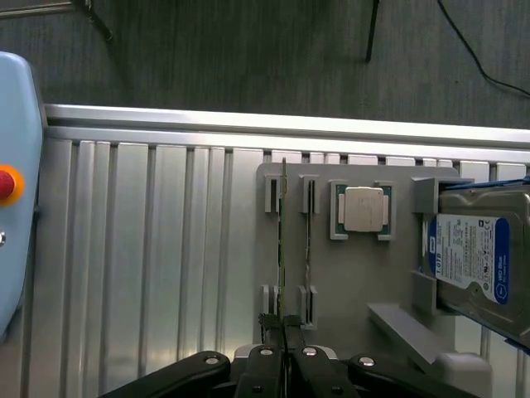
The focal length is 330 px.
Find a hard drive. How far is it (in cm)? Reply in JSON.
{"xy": [477, 250], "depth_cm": 24.4}
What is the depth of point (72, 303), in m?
0.333
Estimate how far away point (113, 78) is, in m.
1.164
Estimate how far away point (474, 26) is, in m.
1.221
